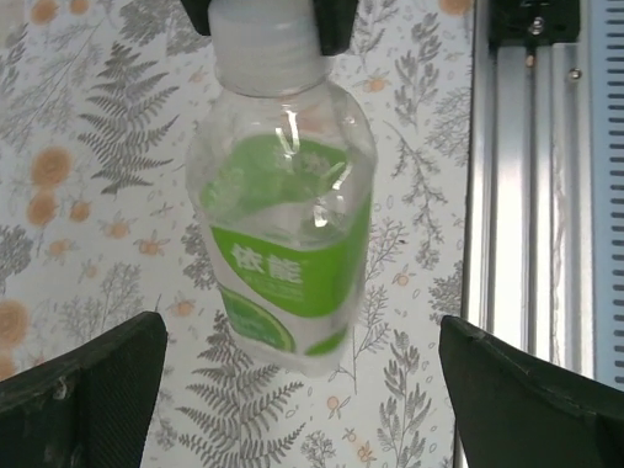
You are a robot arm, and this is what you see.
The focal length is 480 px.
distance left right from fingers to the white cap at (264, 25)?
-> 0.4 inches left.
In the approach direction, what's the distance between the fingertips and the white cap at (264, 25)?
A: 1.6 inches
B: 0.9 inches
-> A
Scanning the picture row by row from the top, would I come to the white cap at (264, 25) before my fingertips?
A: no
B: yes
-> B
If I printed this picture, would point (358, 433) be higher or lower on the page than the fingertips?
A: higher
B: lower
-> B
